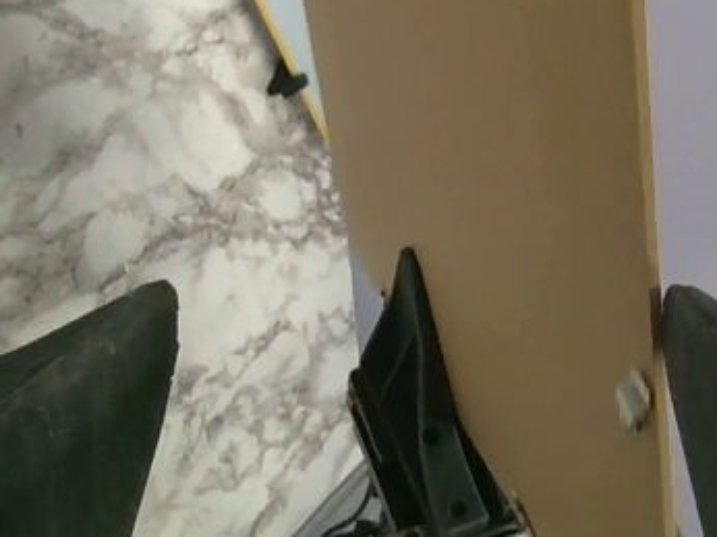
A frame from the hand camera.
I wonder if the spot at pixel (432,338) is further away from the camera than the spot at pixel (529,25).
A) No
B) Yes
B)
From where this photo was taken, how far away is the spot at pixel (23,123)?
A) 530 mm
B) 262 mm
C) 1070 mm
A)
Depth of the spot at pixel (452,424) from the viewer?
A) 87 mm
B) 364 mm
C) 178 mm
B)
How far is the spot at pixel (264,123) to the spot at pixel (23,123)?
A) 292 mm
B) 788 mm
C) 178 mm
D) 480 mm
A)
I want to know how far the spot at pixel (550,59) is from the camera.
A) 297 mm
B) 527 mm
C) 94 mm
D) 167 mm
D)
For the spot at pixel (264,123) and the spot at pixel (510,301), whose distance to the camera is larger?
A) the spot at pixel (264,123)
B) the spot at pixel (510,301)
A)
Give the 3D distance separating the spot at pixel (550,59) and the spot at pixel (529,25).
11 mm
